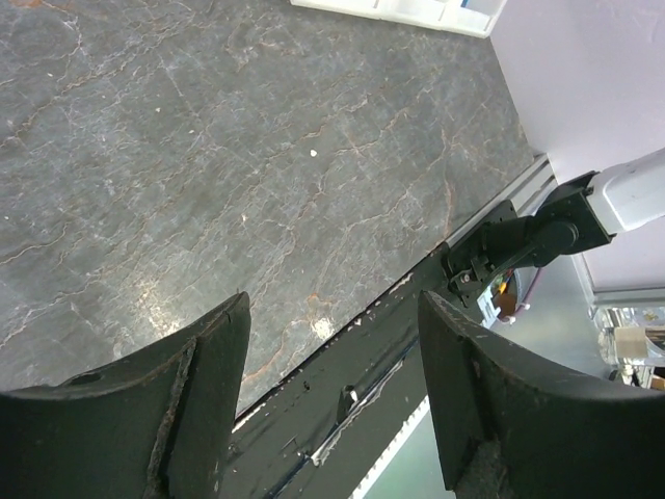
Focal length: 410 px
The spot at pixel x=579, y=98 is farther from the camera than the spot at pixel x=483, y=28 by 4 inches.
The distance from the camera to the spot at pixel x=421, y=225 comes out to 18 inches.
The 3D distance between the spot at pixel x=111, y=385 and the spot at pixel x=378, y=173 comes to 15 inches.
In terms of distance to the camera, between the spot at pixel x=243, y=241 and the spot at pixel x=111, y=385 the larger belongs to the spot at pixel x=243, y=241.
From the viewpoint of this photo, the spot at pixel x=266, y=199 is 13 inches away.
